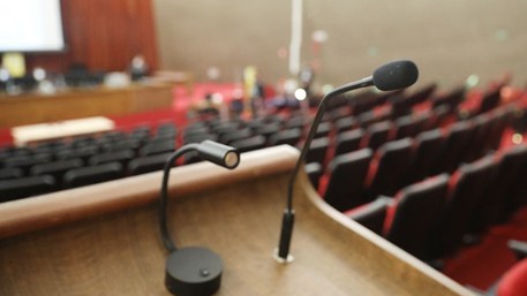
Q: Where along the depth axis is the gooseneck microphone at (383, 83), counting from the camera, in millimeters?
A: Roughly 1097 millimeters
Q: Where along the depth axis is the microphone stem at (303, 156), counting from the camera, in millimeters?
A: Roughly 1172 millimeters
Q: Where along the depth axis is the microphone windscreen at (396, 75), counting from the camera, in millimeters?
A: Roughly 1095 millimeters
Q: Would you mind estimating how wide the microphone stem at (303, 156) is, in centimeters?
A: Roughly 0.9 centimeters
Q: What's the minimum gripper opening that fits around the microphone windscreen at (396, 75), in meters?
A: Roughly 0.043 meters
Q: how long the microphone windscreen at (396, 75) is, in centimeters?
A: Roughly 7.1 centimeters
